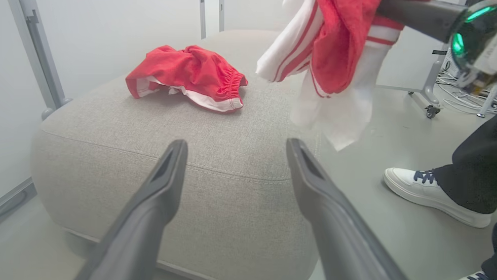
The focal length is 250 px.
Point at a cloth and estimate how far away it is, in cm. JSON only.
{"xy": [192, 71], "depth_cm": 41.4}
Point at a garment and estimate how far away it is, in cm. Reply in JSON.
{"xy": [334, 42], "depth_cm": 17.0}
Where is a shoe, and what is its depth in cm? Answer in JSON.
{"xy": [413, 185], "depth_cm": 67.7}
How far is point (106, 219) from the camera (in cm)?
40.3
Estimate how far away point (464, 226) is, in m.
0.617
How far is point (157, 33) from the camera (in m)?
1.083
